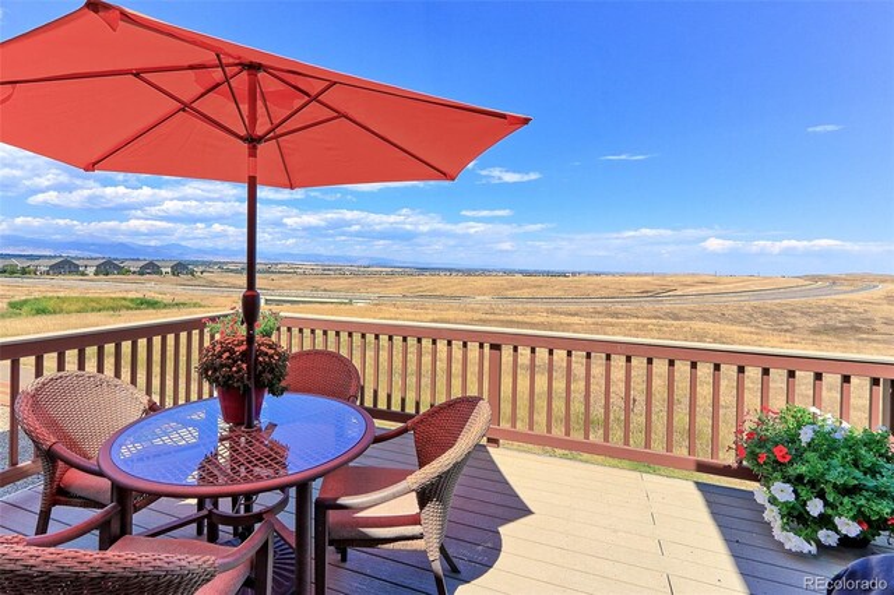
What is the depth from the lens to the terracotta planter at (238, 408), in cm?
184.2
